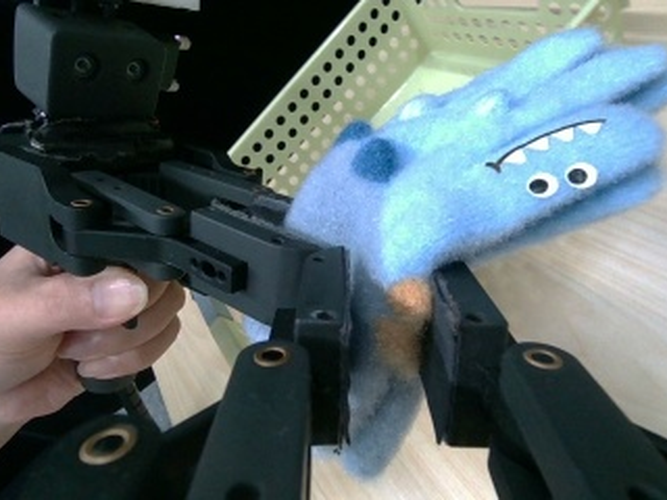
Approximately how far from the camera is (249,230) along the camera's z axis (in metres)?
0.107

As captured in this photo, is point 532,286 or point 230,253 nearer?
point 230,253

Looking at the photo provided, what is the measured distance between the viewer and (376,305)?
0.301 ft

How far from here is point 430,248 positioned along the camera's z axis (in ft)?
0.296

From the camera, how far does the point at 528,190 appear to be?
0.086m

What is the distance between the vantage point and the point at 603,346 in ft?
0.713

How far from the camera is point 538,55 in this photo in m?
0.100

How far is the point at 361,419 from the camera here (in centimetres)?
9.2

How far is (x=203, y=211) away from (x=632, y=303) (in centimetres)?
20.8

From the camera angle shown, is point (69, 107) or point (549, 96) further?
point (69, 107)

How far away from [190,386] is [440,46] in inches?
14.64

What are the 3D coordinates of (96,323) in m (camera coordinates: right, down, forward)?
(-0.079, 0.025, 0.152)

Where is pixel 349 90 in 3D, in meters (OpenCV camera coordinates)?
(0.014, -0.141, 0.400)

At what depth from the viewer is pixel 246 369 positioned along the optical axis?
0.064 meters

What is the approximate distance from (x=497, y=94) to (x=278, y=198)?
3.15 inches

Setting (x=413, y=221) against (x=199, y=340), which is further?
(x=199, y=340)

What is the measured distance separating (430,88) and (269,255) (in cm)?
34.5

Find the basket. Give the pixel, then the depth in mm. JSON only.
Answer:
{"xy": [363, 84], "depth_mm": 403}
